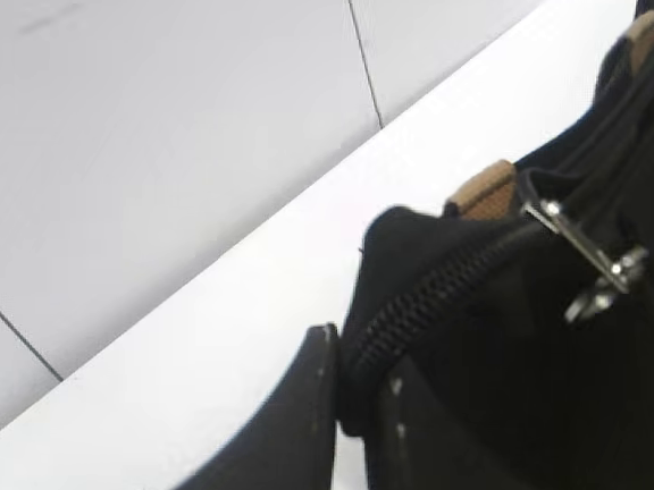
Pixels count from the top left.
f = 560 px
Prompt: The spot at pixel (x=374, y=134) from the spot at pixel (x=299, y=217), distance (millimeters)?
Response: 151

Prompt: Looking at this photo, is the spot at pixel (x=458, y=162) farther from the camera than the spot at pixel (x=374, y=134)? Yes or no?
Response: no

Prompt: How far does the camera sit from the spot at pixel (x=189, y=115) (millimeters)?
Response: 431

Prompt: Please report the distance between the lens and the spot at pixel (x=217, y=123). (Unit: millimeters)
Response: 450

Prompt: distance from camera to the spot at pixel (x=221, y=295) (millimeters)?
Response: 436

Prompt: how far away is the spot at pixel (x=299, y=217) from the camera in this shot
(Unit: millimeters)
Response: 486

Prompt: From where this photo was taken, how far away is the spot at pixel (x=602, y=42) (millimeters)?
Response: 556

